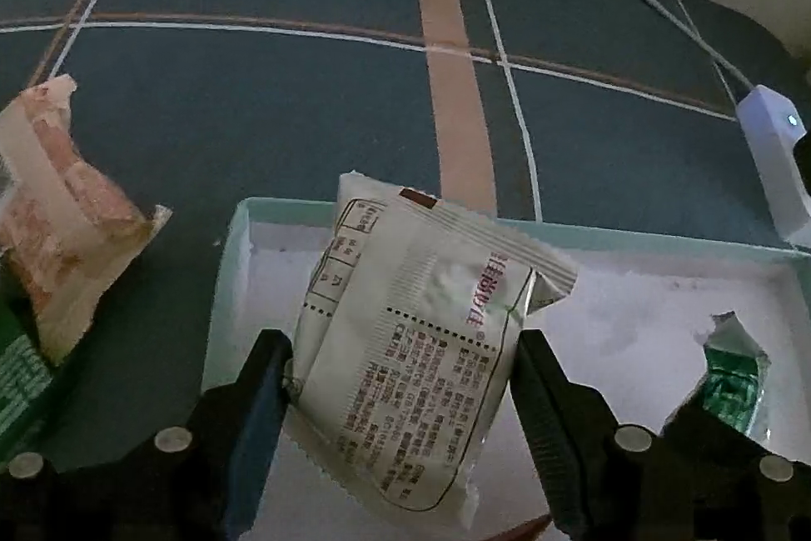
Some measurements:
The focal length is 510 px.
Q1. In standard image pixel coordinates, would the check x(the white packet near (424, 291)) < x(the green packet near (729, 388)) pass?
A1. yes

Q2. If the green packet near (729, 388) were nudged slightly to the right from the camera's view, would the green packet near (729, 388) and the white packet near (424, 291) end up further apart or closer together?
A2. further apart

